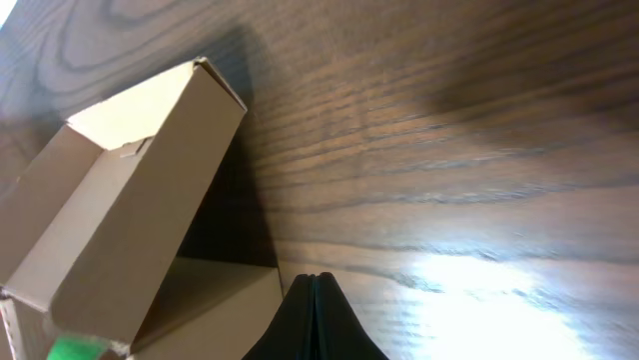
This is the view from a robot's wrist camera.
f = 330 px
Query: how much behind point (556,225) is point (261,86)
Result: 6.9 cm.
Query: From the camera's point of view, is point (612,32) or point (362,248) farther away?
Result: Point (362,248).
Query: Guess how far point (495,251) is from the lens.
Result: 13.9 cm.
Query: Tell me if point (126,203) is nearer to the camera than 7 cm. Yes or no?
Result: No.
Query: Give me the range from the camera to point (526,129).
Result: 12.5 cm.
